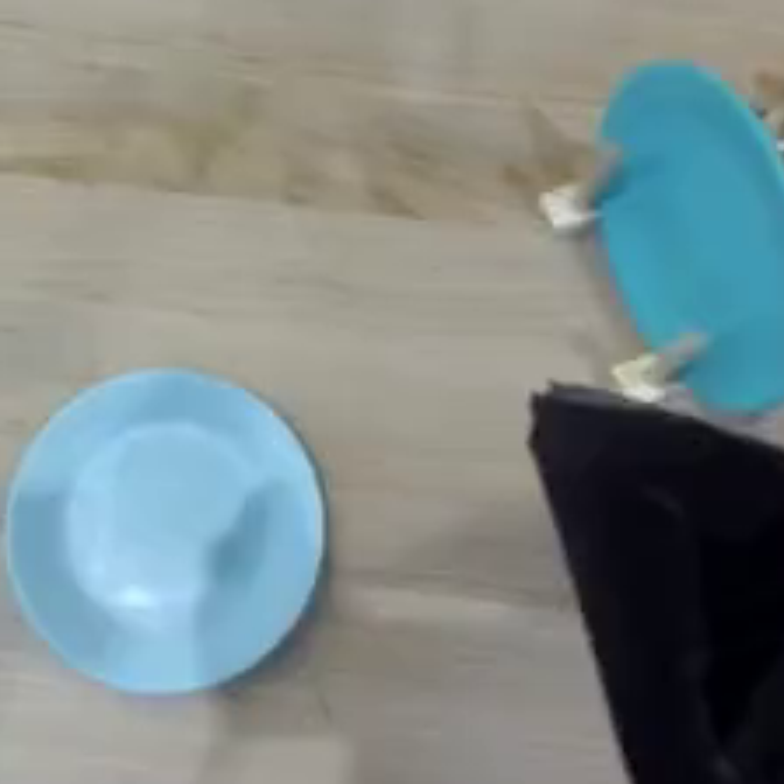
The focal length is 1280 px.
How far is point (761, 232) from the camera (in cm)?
36.9
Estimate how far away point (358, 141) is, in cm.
48.6
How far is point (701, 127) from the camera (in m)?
0.384
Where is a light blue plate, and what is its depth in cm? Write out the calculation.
Location: (166, 505)
Endpoints: (166, 372), (166, 691)
Apparent size = 691 - 372 = 319 px
Physical size: about 11.2 cm
Depth = focal length * physical size / apparent size = 1280 * 11.2 / 319 = 44.9 cm
